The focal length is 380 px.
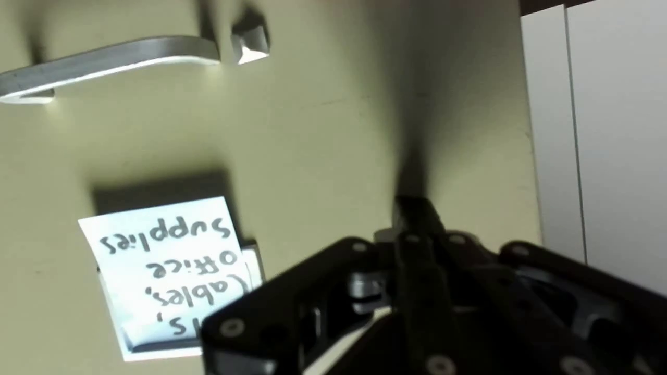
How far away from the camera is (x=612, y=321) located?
0.098 m

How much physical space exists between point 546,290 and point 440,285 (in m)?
0.036

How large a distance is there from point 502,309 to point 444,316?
0.014 meters

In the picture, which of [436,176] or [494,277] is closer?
[494,277]

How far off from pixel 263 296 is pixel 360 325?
0.134 feet

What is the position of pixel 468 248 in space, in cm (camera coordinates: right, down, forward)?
(4.4, 2.0, 12.6)

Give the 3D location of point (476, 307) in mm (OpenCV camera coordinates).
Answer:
(36, 30, 99)

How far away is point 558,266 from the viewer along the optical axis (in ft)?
0.370

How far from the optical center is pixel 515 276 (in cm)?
10.2

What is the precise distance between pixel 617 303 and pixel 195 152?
192mm

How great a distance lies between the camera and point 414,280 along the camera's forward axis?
10.0 centimetres

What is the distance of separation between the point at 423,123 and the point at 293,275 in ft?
0.351

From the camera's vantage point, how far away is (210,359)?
8.2 centimetres

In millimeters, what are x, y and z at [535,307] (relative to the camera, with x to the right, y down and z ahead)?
(47, 28, 89)

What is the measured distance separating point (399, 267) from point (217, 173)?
13.4 centimetres

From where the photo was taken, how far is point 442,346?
75 millimetres

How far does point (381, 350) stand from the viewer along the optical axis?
85 mm

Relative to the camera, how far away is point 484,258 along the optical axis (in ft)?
0.396

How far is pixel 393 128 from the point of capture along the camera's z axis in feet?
0.611
